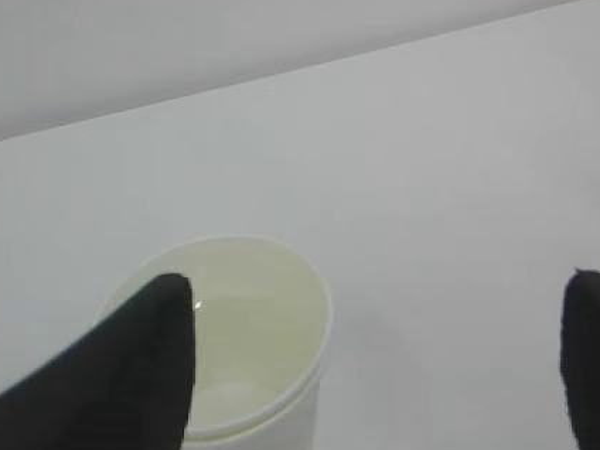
(1) How far is the cup at (245, 341) from the end of the gripper fingers? Report lengths in centimetres.
Solution: 14.1 centimeters
